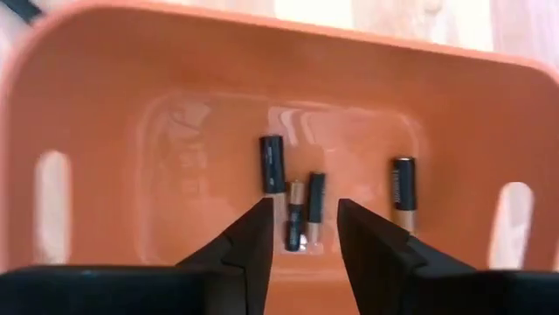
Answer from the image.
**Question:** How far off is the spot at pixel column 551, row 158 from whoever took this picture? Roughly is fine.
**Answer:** roughly 11 cm

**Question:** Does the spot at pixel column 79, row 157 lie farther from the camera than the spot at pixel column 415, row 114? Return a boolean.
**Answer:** false

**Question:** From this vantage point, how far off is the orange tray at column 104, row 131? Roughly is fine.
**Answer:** roughly 14 cm

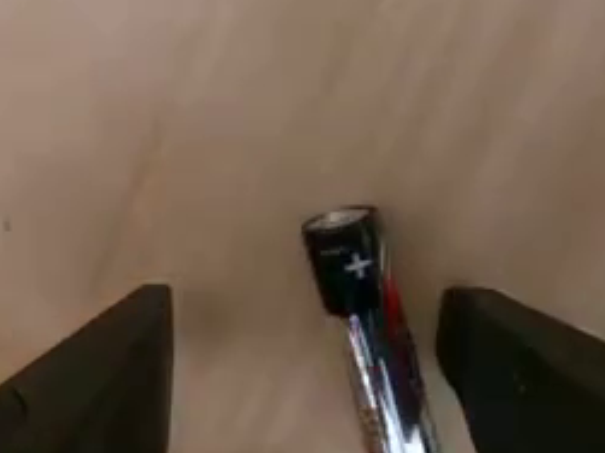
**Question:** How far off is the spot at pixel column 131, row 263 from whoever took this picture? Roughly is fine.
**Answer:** roughly 10 cm

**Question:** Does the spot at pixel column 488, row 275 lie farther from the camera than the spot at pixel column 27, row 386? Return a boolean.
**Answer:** true

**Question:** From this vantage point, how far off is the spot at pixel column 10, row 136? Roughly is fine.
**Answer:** roughly 10 cm

